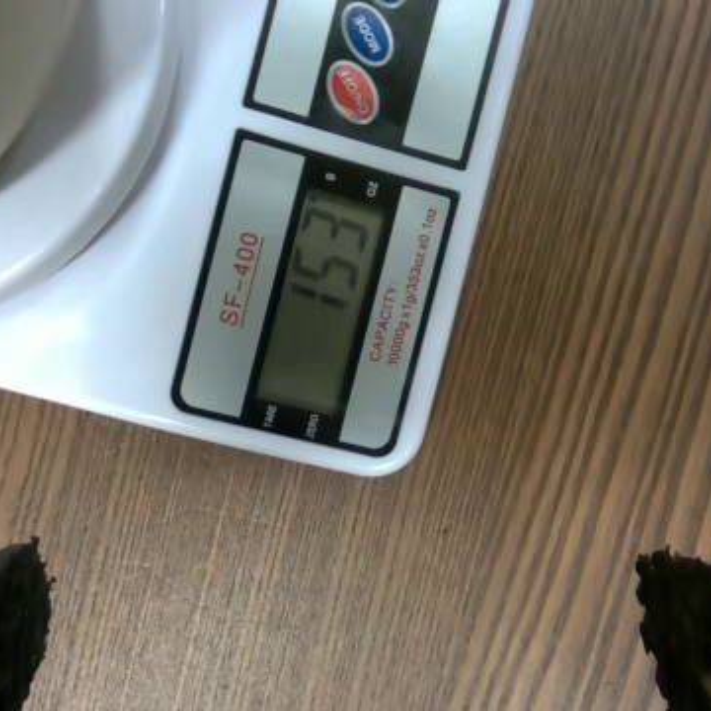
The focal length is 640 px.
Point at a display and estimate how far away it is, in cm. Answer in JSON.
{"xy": [334, 245], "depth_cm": 15.4}
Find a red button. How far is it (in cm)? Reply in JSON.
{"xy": [352, 89], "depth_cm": 15.2}
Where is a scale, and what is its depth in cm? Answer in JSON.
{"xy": [186, 275], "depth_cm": 15.0}
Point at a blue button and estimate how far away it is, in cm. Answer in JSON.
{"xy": [366, 30], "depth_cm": 15.2}
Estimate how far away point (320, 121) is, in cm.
15.2
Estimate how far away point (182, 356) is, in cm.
15.1
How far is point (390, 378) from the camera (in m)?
0.157
